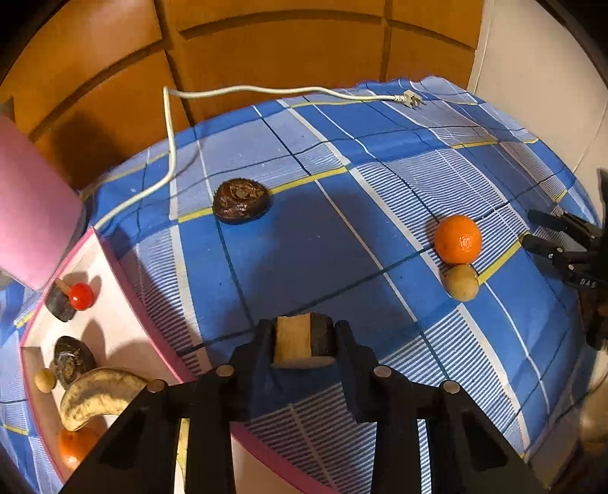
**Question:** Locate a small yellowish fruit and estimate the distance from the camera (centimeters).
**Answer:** (461, 282), 13.0 cm

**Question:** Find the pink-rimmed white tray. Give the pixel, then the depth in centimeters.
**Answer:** (114, 315), 13.9 cm

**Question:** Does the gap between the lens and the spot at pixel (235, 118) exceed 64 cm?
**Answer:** no

